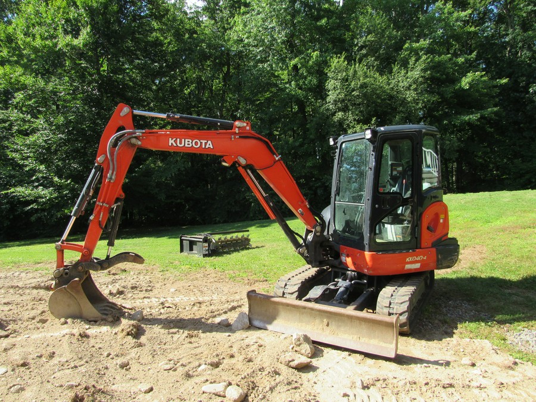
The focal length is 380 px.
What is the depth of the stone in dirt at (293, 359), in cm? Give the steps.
Edge pixels: (281, 355), (307, 366)
Physical size ≈ 28.4 cm
Apparent size = √((307 − 281)² + (366 − 355)²) = 28 px
Depth = focal length × physical size ÷ apparent size = 380 × 28.4 ÷ 28 = 385.4 cm
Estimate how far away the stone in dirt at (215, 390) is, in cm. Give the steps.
Edge pixels: (201, 388), (227, 388)
Physical size ≈ 22.6 cm
Apparent size = 227 − 201 = 26 px
Depth = focal length × physical size ÷ apparent size = 380 × 22.6 ÷ 26 = 330.3 cm
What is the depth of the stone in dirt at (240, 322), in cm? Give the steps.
Edge pixels: (240, 312), (240, 330)
Physical size ≈ 23.4 cm
Apparent size = 330 − 312 = 18 px
Depth = focal length × physical size ÷ apparent size = 380 × 23.4 ÷ 18 = 494.0 cm
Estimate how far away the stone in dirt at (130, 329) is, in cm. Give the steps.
Edge pixels: (119, 330), (139, 330)
Physical size ≈ 24.1 cm
Apparent size = 139 − 119 = 20 px
Depth = focal length × physical size ÷ apparent size = 380 × 24.1 ÷ 20 = 457.9 cm
